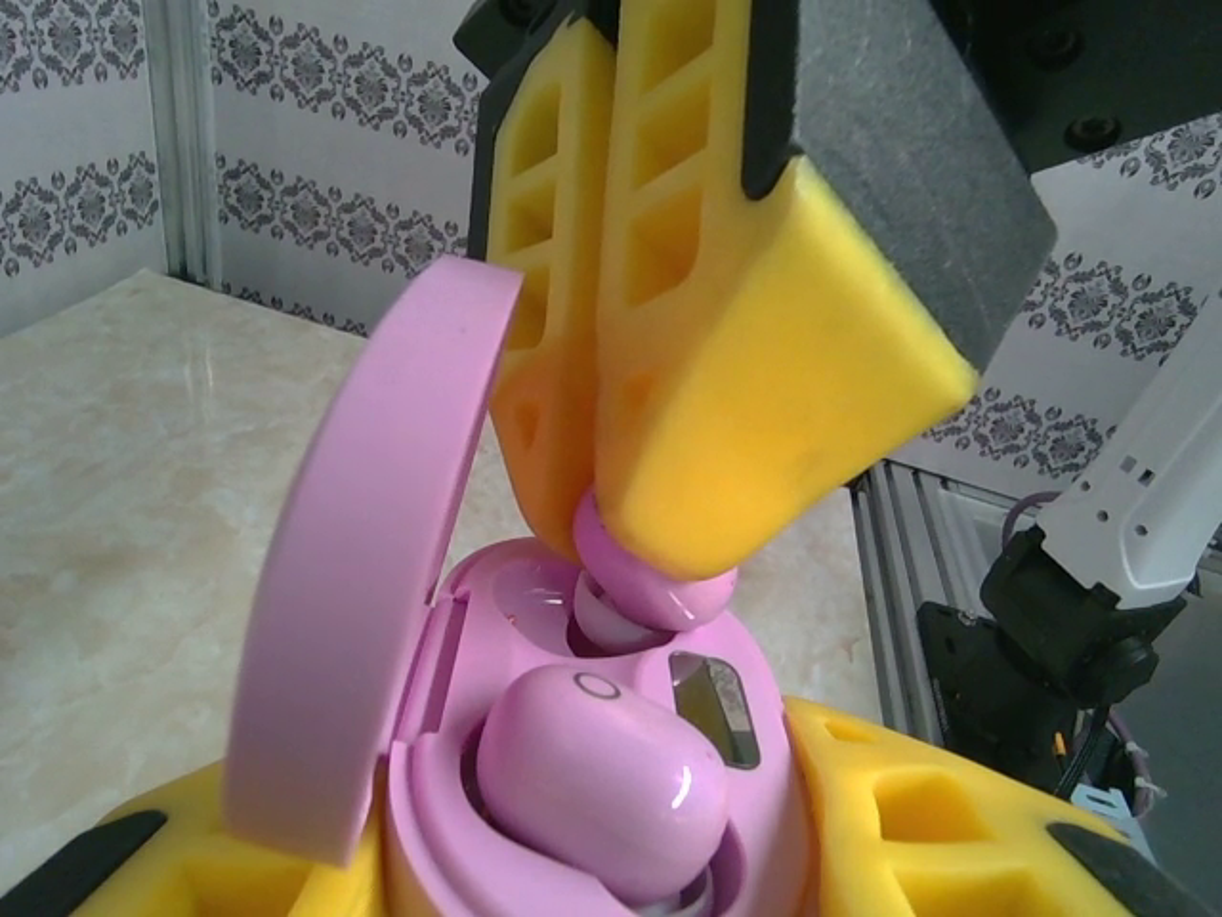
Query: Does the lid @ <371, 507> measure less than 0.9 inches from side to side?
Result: Yes.
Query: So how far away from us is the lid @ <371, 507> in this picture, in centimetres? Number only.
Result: 5.4
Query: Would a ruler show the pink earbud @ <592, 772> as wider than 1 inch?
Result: No.
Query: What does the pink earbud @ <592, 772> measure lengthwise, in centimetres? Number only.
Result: 2.2
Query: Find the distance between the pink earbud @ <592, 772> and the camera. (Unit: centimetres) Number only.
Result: 5.8
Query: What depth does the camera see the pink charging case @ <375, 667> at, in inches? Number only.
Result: 2.1
